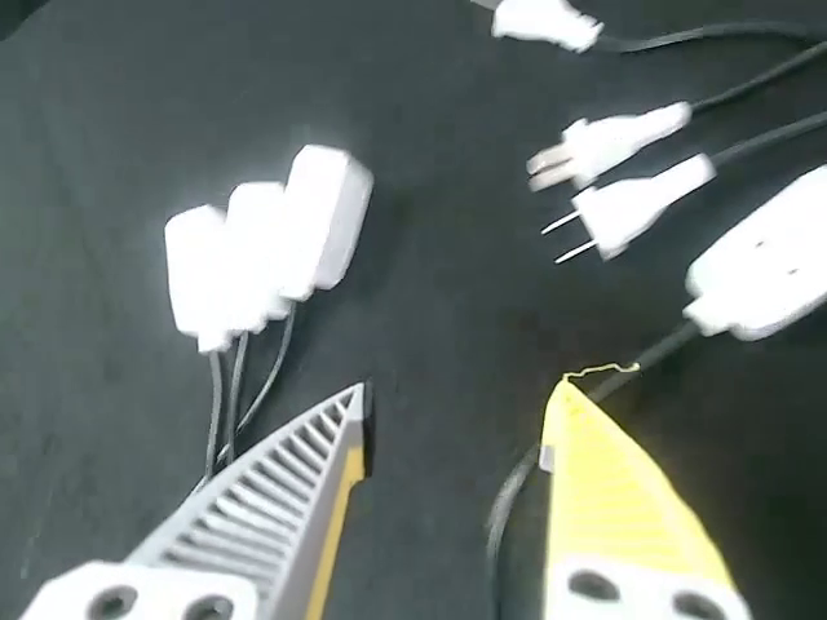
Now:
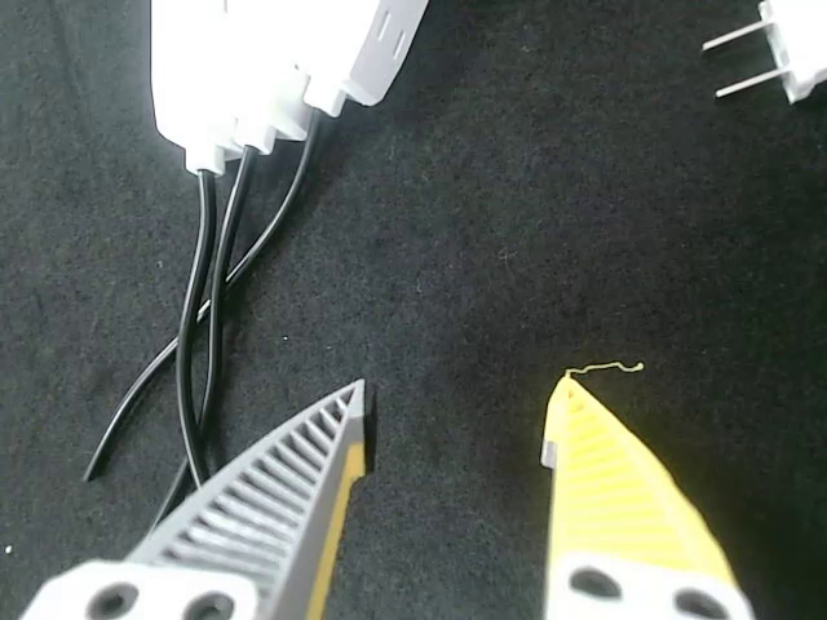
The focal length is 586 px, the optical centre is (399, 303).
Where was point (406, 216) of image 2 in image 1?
[364, 364]
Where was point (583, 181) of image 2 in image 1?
[480, 327]
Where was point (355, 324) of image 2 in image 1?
hidden
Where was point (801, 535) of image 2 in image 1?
hidden
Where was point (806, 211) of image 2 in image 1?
[623, 331]
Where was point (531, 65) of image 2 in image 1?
[435, 252]
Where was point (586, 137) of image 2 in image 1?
[477, 297]
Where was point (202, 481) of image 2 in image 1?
hidden
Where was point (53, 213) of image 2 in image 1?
[97, 393]
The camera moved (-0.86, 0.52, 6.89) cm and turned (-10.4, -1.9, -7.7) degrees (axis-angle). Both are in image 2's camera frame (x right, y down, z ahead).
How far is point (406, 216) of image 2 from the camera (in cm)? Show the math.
Match in image 1: (364, 364)
Lens distortion: small
Corrected for the turn = (364, 364) rotated by (10.4, 1.9, 7.7) degrees = (383, 254)
Disparity in y = 254 - 216 = 38 px
Pixels from centre = 254 - 303 = -49 px
Depth = (focal length * move down - pixels from centre * move ahead) / disparity = (586 * 0.52 - (-49) * 6.89) / 38 = (304.72 - (-337.61)) / 38 = 642.33 / 38 = 16.9 cm
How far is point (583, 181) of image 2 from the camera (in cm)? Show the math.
Match in image 1: (480, 327)
Lens distortion: small
Corrected for the turn = (480, 327) rotated by (10.4, 1.9, 7.7) degrees = (504, 232)
Disparity in x = 504 - 583 = -79 px
Pixels from centre = 504 - 399 = 105 px
Depth = (focal length * move right - pixels from centre * move ahead) / disparity = (586 * (-0.86) - 105 * 6.89) / (-79) = (-503.96 - 723.45) / (-79) = -1227.41 / (-79) = 15.5 cm
